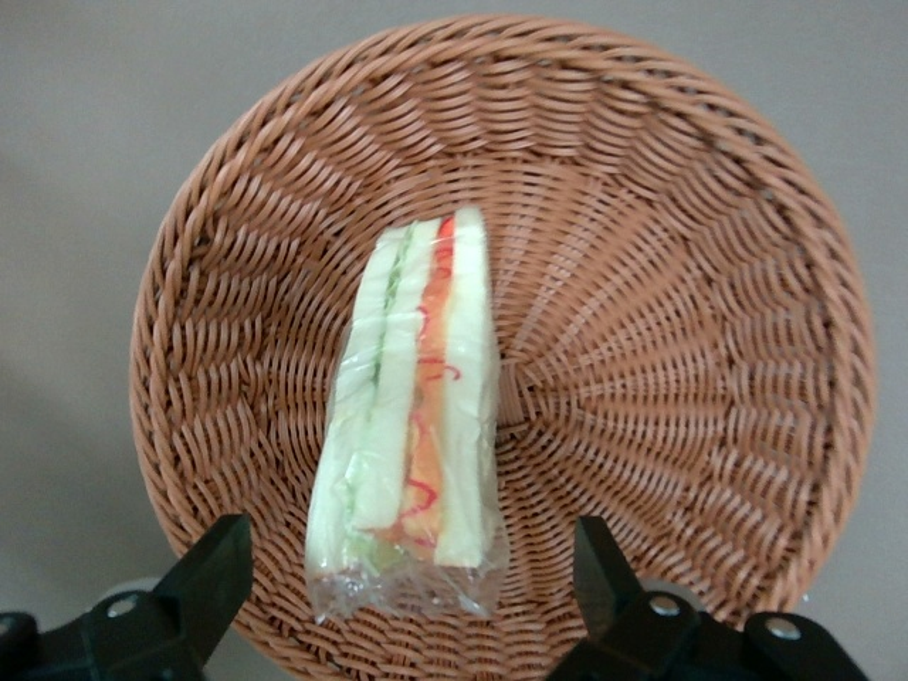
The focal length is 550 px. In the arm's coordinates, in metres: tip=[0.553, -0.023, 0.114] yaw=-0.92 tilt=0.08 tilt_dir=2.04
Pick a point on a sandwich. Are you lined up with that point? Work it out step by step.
Sandwich: pixel (412, 426)
Where the gripper would land: (417, 524)
Offset right in the picture ≈ -0.001 m
Offset up in the picture ≈ 0.028 m
Picture right, in the arm's axes = (cos(yaw), sin(yaw)) = (cos(-0.92), sin(-0.92)) = (0.606, -0.796)
Picture up, in the arm's axes = (-sin(yaw), cos(yaw)) = (0.796, 0.606)
Move = offset right × picture right + offset up × picture up = -0.001 × (0.606, -0.796) + 0.028 × (0.796, 0.606) = (0.022, 0.018) m
New position = tip + move = (0.553, -0.023) + (0.022, 0.018) = (0.575, -0.005) m
Length of the move = √(0.022² + 0.018²) = 0.028 m
Lined up (within 0.02 m)? 0.028 ≥ 0.02, so no
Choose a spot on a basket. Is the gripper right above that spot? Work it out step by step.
Basket: pixel (681, 284)
Where the gripper would land: (417, 524)
Offset right in the picture ≈ 0.107 m
Offset up in the picture ≈ 0.066 m
Picture right, in the arm's axes = (cos(yaw), sin(yaw)) = (cos(-0.92), sin(-0.92)) = (0.606, -0.796)
Picture up, in the arm's axes = (-sin(yaw), cos(yaw)) = (0.796, 0.606)
Move = offset right × picture right + offset up × picture up = 0.107 × (0.606, -0.796) + 0.066 × (0.796, 0.606) = (0.117, -0.045) m
New position = tip + move = (0.553, -0.023) + (0.117, -0.045) = (0.670, -0.068) m
Length of the move = √(0.117² + (-0.045)²) = 0.125 m
Lined up (within 0.02 m)? 0.125 ≥ 0.02, so no
